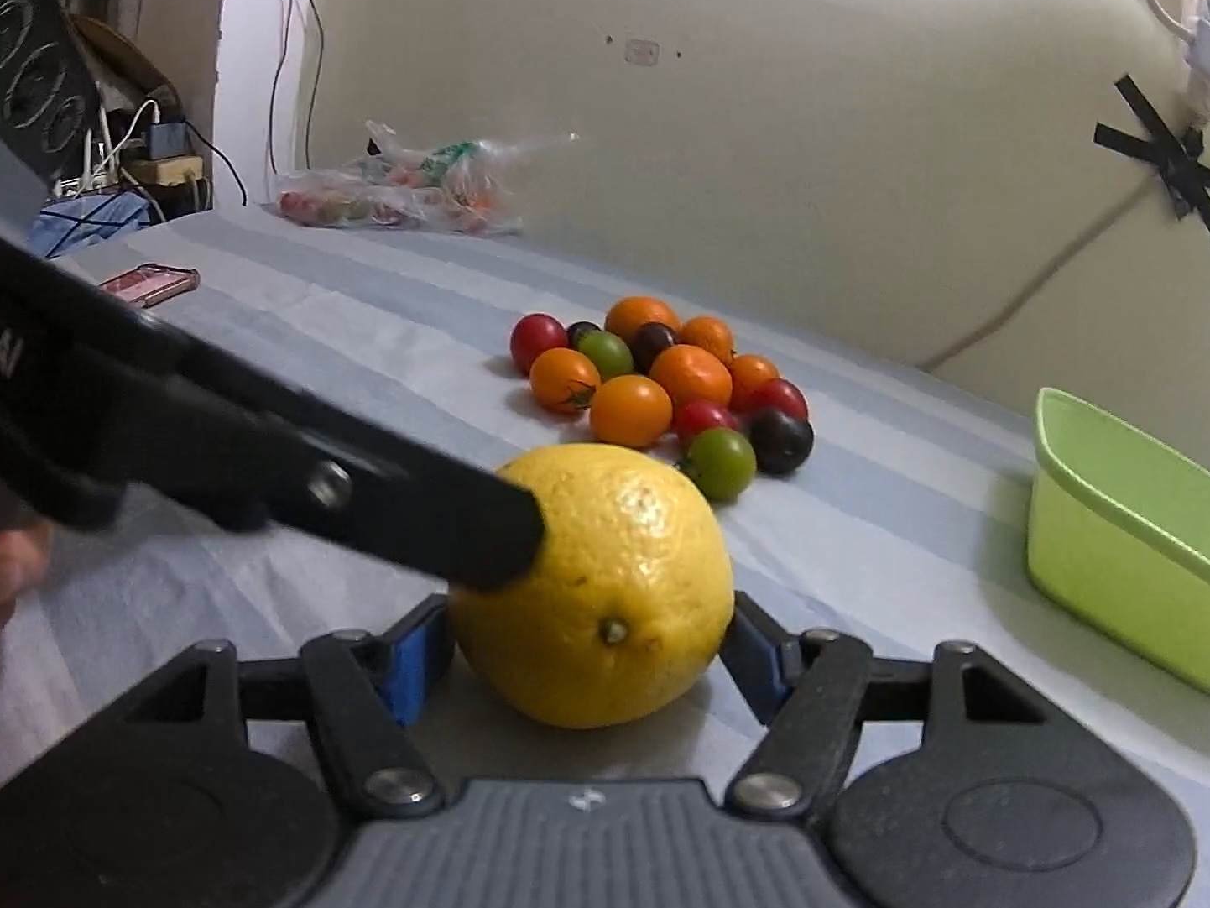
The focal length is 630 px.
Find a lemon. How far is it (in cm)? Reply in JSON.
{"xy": [598, 584], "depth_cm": 10.2}
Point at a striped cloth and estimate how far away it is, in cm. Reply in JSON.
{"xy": [892, 525], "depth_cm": 23.4}
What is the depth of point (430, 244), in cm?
54.9
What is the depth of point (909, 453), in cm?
30.0
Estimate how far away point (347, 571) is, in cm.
17.7
